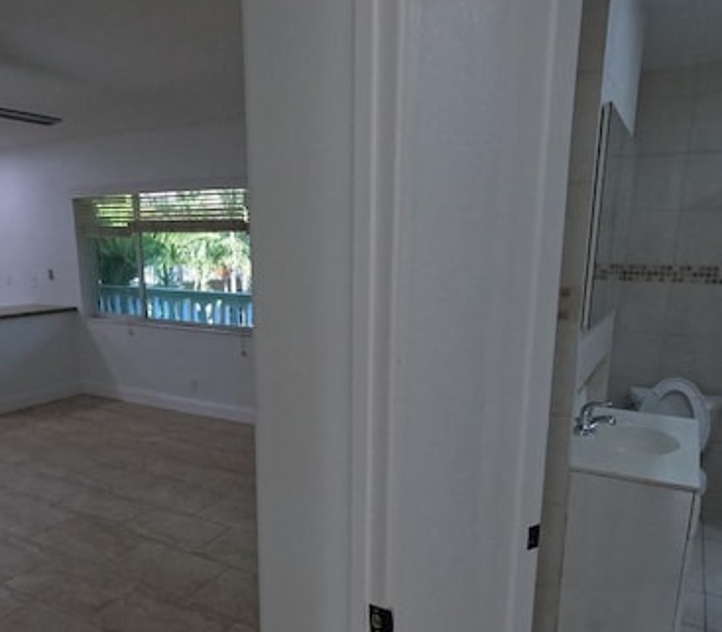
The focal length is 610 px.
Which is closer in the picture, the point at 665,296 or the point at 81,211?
the point at 665,296

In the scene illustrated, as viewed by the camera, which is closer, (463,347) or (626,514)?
(463,347)

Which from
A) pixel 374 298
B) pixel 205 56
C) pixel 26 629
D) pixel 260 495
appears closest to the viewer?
pixel 374 298

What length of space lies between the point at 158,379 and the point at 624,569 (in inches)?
178

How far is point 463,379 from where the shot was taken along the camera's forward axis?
1.14m

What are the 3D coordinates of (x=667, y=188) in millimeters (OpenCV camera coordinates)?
(1709, -695, 3581)

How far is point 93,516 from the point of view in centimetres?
330

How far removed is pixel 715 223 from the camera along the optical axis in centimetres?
348

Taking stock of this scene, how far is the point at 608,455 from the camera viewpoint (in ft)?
6.87

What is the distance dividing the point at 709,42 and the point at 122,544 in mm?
3777

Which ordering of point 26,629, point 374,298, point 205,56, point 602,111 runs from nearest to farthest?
1. point 374,298
2. point 602,111
3. point 26,629
4. point 205,56

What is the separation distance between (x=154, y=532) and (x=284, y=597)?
7.62 ft

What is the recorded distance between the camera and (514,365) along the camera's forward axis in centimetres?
126

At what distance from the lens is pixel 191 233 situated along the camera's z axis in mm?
5192

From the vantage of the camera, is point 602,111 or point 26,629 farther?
point 26,629

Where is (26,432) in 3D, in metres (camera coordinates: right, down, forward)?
(-2.66, 0.93, 4.73)

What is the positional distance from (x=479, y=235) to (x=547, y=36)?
402mm

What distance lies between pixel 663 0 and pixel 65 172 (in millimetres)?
5009

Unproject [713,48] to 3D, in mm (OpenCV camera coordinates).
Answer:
(1716, -1287, 3213)

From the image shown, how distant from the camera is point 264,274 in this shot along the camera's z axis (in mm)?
1057

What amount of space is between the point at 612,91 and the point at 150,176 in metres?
4.12

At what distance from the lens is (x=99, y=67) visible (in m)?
3.45

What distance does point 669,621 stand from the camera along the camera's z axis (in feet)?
6.24
